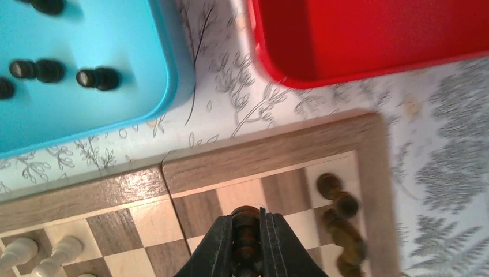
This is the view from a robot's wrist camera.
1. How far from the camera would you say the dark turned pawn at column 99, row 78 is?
14.7 centimeters
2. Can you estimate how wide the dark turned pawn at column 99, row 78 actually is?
1.3 centimeters
